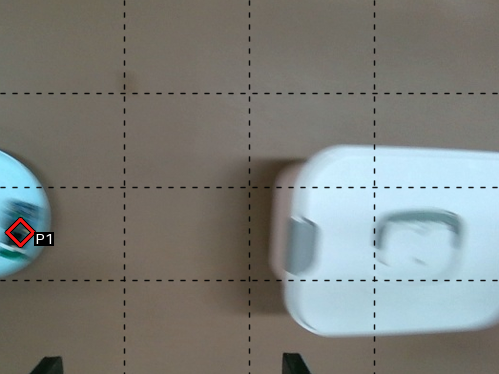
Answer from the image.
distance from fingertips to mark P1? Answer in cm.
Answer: About 41.4 centimetres from mark P1.
